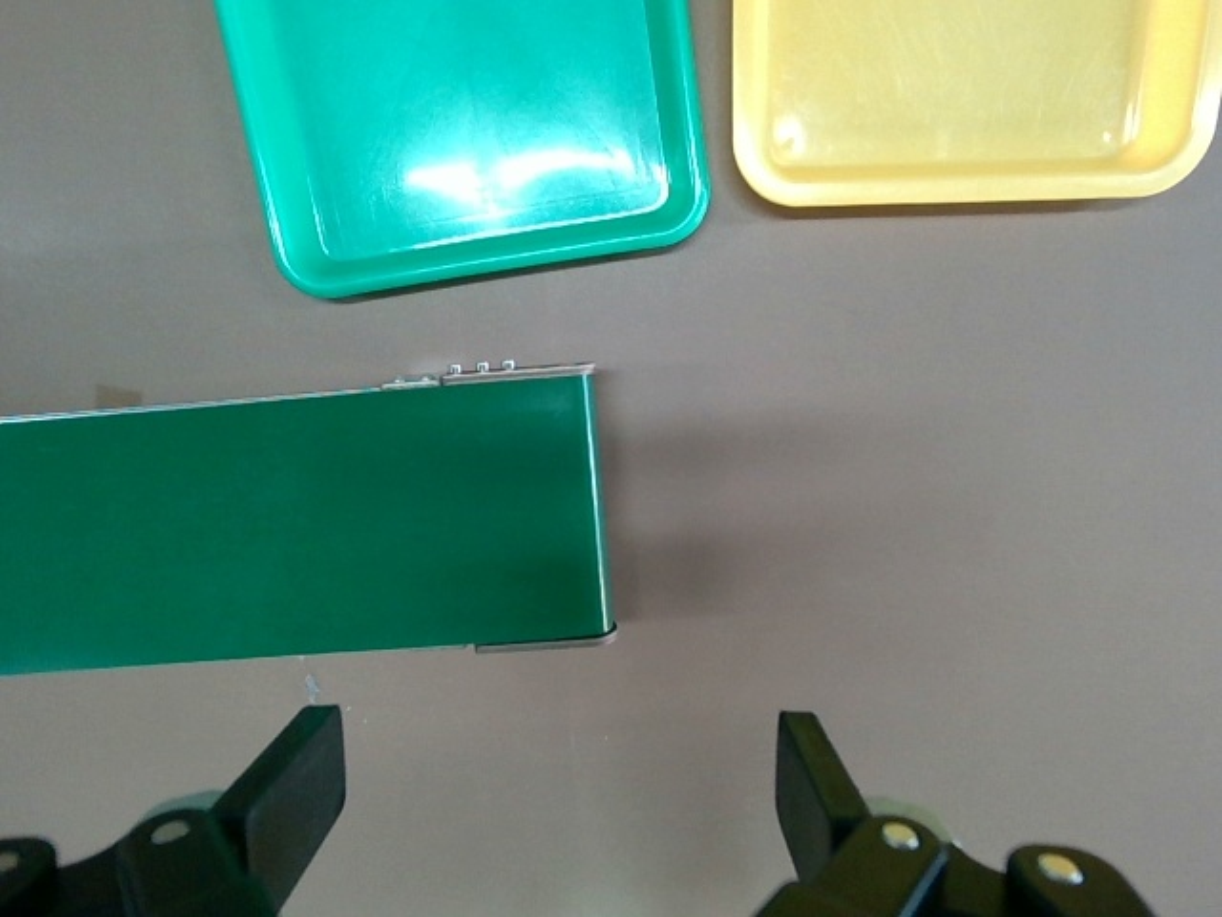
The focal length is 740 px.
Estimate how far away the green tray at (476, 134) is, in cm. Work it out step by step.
Actual size ≈ 25.2 cm
Edges: (249, 152), (697, 100)
Size in pixels = √((697 - 249)² + (152 - 100)²) = 451 px
Distance from the camera = focal length · actual size / size in pixels = 740 · 25.2 / 451 = 41.3 cm
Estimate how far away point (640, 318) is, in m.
0.453
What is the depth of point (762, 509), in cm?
47.9
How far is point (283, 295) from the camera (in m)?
0.452
